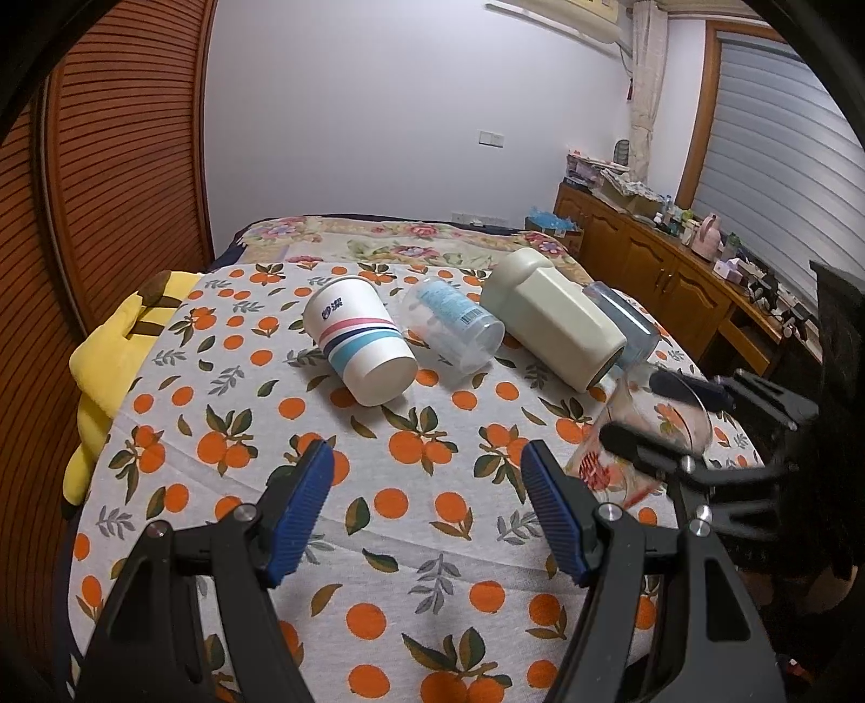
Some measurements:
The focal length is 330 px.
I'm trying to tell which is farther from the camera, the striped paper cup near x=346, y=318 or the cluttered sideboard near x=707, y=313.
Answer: It's the cluttered sideboard.
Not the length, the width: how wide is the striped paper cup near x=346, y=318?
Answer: I'd estimate 2.2 inches.
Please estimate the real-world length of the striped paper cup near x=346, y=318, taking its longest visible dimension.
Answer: Approximately 4.0 inches.
